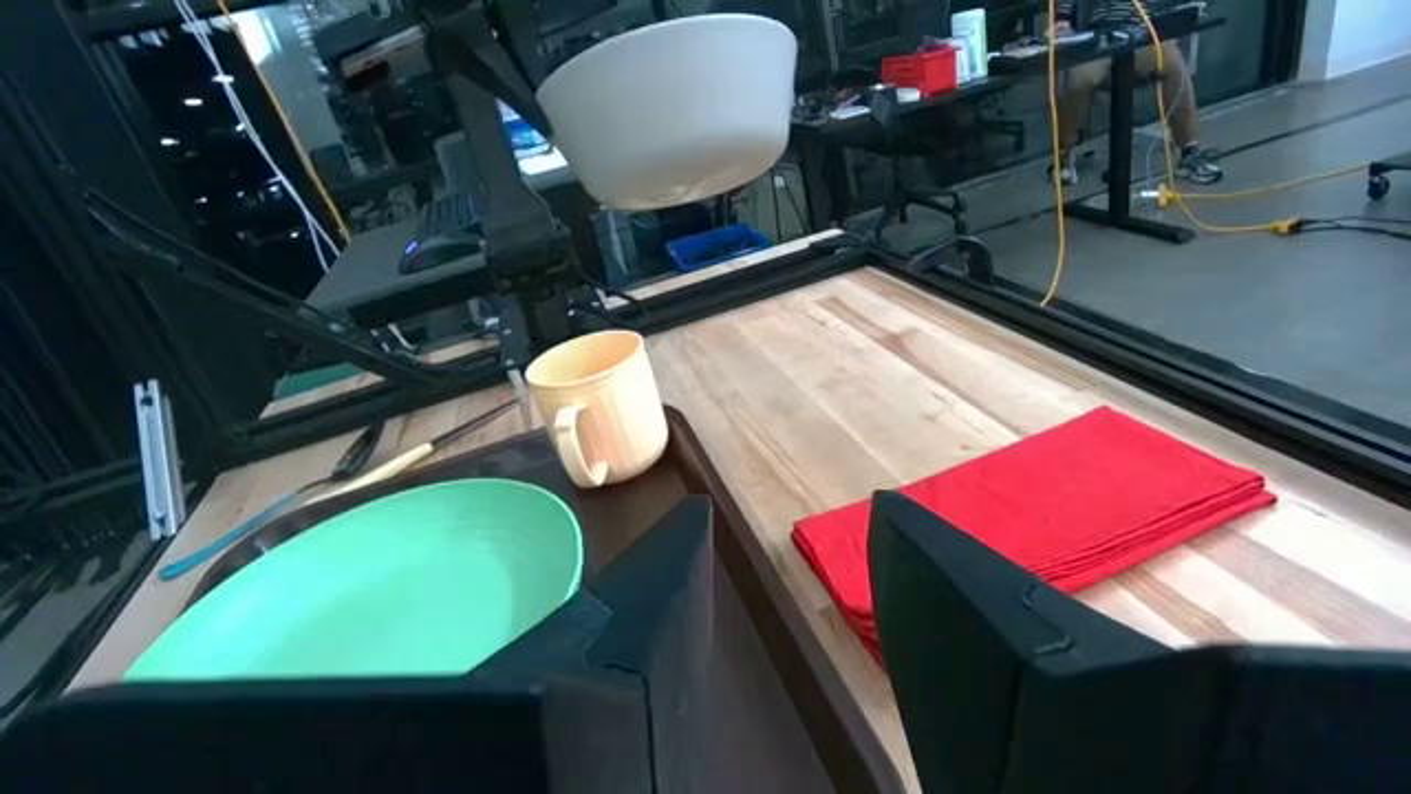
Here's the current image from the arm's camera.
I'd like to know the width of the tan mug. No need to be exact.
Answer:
0.08 meters
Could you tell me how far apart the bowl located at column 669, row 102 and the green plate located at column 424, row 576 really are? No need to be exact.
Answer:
0.33 meters
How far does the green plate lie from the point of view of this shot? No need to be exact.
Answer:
0.46 meters
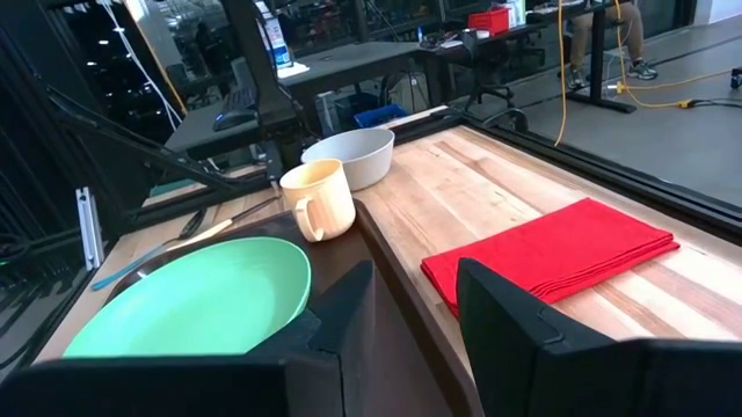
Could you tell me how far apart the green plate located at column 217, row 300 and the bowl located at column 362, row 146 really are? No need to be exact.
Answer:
0.39 meters
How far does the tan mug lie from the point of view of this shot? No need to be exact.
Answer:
0.49 meters
